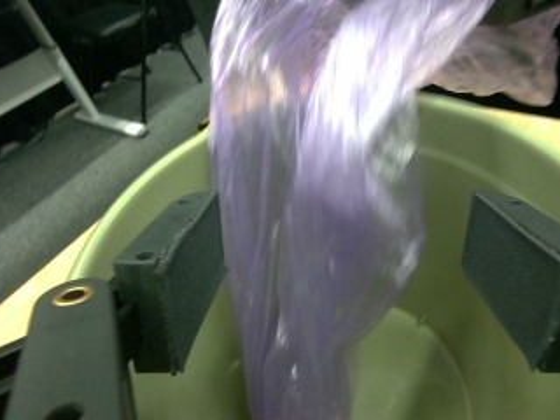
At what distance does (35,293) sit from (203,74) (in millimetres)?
1940

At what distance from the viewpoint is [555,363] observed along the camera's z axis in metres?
0.070

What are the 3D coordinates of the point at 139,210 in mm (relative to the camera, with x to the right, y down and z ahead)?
(-68, 0, 192)

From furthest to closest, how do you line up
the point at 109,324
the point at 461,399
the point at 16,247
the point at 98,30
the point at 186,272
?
1. the point at 98,30
2. the point at 16,247
3. the point at 461,399
4. the point at 186,272
5. the point at 109,324

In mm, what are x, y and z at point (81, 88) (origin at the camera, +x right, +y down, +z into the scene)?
(-937, -578, 1887)

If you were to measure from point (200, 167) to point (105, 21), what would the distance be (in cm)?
186.8

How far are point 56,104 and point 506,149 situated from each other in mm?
2282

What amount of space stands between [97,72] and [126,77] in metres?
0.187

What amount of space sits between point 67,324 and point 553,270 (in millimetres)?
86

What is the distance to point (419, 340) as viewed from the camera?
297 millimetres

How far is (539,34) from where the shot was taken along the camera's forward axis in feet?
0.616

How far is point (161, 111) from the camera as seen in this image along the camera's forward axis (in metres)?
1.974

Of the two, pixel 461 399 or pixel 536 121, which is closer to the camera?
pixel 461 399

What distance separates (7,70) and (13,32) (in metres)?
0.171

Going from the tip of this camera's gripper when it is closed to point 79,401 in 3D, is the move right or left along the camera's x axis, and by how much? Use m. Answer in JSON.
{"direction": "left", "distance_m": 0.046}

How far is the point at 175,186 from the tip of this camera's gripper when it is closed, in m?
0.122

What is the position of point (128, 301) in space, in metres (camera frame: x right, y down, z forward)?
(-0.029, 0.018, 0.076)

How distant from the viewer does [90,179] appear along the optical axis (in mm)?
1682

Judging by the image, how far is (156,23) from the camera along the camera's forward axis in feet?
6.561

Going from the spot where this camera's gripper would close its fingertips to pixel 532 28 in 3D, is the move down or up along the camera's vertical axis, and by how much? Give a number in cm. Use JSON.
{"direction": "up", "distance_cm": 10.3}

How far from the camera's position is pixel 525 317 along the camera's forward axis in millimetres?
75

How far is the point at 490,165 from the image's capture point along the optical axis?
0.189 m

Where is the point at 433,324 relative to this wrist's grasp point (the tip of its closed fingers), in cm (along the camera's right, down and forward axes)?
(10.4, 8.6, 18.6)

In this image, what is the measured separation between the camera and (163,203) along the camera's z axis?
0.202 m

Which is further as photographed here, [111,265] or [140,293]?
[111,265]

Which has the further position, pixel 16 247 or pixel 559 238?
pixel 16 247

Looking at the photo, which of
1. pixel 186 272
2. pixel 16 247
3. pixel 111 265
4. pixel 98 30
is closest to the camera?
pixel 186 272
